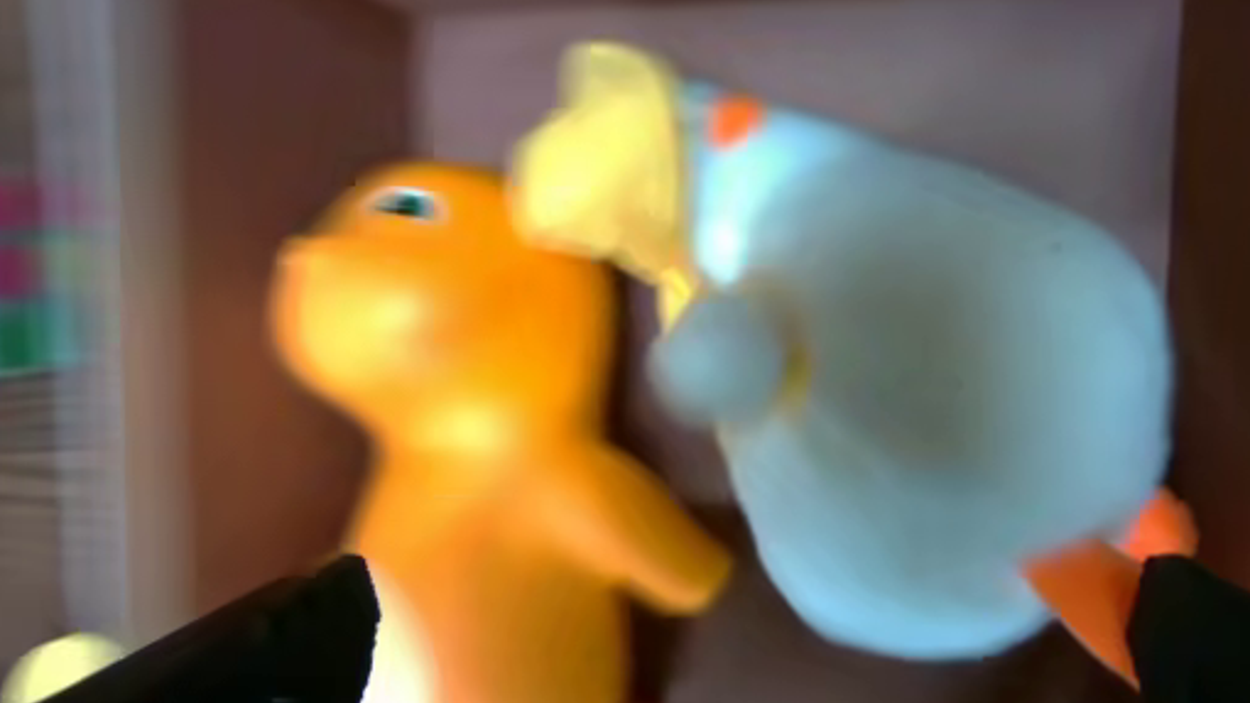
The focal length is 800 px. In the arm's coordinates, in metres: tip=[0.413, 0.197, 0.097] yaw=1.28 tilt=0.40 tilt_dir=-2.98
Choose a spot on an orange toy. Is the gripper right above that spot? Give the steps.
Orange toy: pixel (439, 322)
Going straight down, the gripper lands at: (785, 497)
Offset right in the picture ≈ -0.064 m
Offset up in the picture ≈ 0.029 m
Picture right, in the arm's axes = (cos(yaw), sin(yaw)) = (cos(1.28), sin(1.28)) = (0.287, 0.958)
Picture up, in the arm's axes = (-sin(yaw), cos(yaw)) = (-0.958, 0.287)
Move = offset right · picture right + offset up · picture up = -0.064 · (0.287, 0.958) + 0.029 · (-0.958, 0.287) = (-0.046, -0.053) m
Goal = tip + move = (0.413, 0.197) + (-0.046, -0.053) = (0.367, 0.144) m
Length of the move = √((-0.046)² + (-0.053)²) = 0.070 m
Lined up (within 0.02 m)? 0.070 ≥ 0.02, so no
